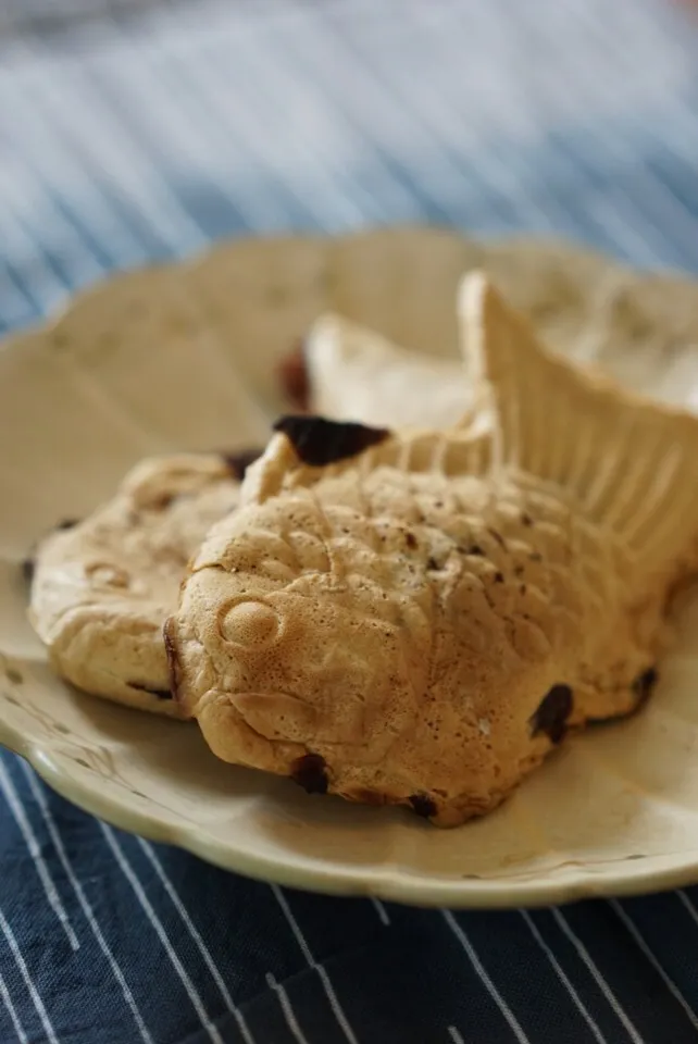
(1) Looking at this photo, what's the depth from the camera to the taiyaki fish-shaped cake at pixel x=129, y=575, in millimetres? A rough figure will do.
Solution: 368
